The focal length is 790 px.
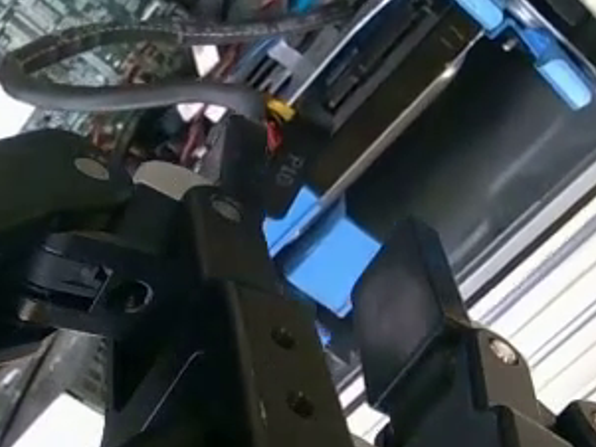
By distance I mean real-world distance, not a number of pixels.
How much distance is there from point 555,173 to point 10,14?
9.40 inches

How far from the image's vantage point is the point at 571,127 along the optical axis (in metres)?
0.230

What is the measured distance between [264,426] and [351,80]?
0.492 feet

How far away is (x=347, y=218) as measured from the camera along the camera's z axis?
229 mm

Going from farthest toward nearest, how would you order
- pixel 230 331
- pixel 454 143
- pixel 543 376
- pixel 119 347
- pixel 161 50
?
pixel 543 376
pixel 161 50
pixel 454 143
pixel 119 347
pixel 230 331

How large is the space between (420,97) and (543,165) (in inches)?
1.74

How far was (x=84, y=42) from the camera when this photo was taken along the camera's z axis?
18.6 centimetres

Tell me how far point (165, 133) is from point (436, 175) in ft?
0.357

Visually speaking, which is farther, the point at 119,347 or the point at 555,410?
the point at 555,410

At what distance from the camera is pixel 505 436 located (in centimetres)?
9.6

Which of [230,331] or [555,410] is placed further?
[555,410]

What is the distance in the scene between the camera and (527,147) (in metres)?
0.246

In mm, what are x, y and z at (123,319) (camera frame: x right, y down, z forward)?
(-24, 13, 108)

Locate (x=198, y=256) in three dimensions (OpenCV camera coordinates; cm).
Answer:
(-1.3, 0.4, 10.5)

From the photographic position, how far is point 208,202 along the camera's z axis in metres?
0.118

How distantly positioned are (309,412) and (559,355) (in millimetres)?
374

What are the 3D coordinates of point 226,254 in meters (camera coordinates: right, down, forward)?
(-0.010, 0.004, 0.107)

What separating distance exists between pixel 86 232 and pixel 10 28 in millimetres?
268

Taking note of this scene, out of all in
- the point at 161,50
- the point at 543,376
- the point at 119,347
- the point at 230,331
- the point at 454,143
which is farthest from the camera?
the point at 543,376

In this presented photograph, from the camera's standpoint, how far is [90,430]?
24.8 cm

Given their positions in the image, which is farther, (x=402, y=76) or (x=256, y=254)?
(x=402, y=76)

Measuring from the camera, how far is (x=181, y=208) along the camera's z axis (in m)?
0.116

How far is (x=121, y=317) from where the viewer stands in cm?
10.7
